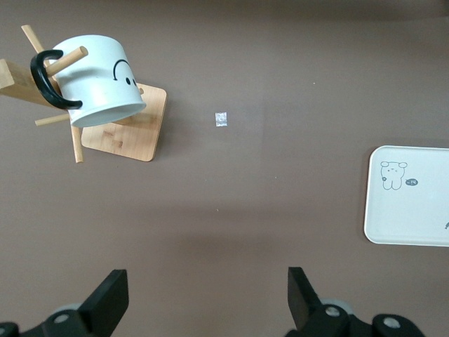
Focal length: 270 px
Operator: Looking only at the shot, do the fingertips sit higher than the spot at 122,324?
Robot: yes
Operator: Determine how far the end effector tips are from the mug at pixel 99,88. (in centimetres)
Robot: 25 cm
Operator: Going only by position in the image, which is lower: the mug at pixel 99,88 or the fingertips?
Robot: the fingertips
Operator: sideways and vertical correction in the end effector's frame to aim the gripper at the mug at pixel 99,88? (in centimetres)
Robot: left 13 cm / up 14 cm
